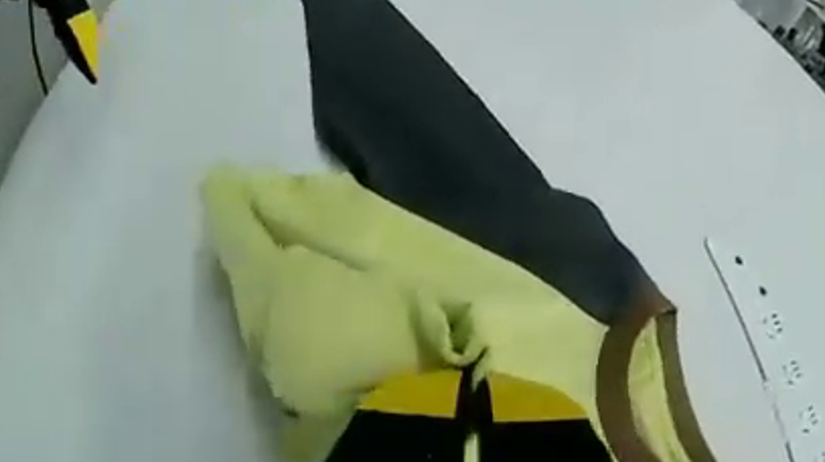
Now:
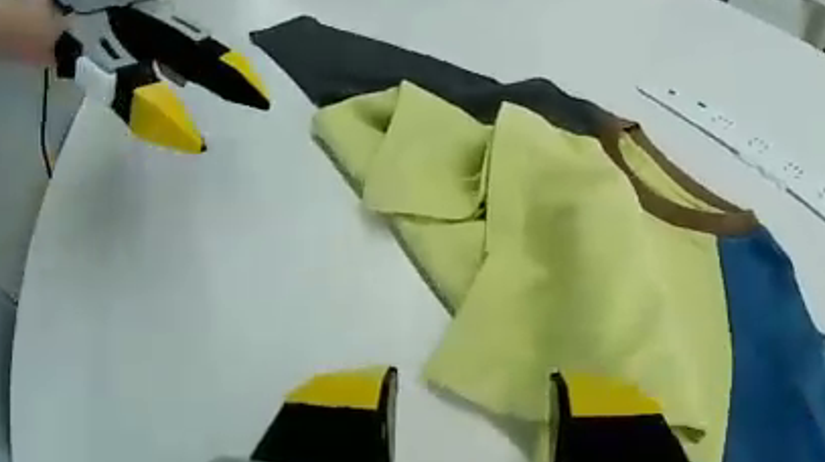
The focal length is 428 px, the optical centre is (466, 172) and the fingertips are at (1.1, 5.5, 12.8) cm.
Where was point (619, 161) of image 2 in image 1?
[616, 370]
